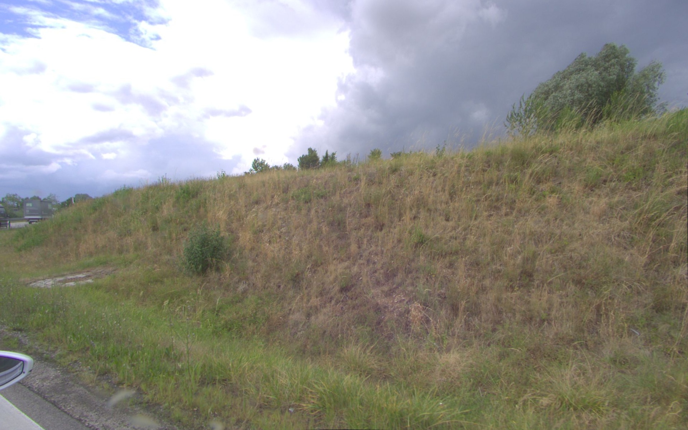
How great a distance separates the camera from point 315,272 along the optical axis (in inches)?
285

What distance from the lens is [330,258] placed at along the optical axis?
7.39m

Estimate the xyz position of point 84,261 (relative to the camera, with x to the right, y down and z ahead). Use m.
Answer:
(-8.13, 1.20, 11.02)

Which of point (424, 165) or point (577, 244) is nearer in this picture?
point (577, 244)

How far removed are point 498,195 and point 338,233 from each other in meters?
3.49

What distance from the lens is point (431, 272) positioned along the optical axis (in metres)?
6.08

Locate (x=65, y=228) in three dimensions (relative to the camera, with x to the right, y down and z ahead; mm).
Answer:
(-14218, 316, 17927)

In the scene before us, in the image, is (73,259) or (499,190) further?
(73,259)

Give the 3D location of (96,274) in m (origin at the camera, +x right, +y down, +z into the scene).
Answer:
(-6.90, 1.41, 9.77)

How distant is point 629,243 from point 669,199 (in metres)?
0.96

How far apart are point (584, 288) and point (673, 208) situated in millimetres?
2229

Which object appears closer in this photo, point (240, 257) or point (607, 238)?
point (607, 238)

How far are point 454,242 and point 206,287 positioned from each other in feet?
18.2

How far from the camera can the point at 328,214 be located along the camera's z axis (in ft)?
29.3

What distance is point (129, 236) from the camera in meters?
12.7

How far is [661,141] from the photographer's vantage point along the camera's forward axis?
7.09 meters

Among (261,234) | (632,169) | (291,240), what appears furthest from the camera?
(261,234)

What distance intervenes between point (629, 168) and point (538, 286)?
347 cm

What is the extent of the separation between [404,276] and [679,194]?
4.82 m

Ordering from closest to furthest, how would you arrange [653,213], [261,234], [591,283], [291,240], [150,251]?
[591,283], [653,213], [291,240], [261,234], [150,251]

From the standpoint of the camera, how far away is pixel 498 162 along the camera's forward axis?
27.0 feet

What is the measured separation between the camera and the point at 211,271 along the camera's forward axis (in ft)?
28.2

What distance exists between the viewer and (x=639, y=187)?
629cm
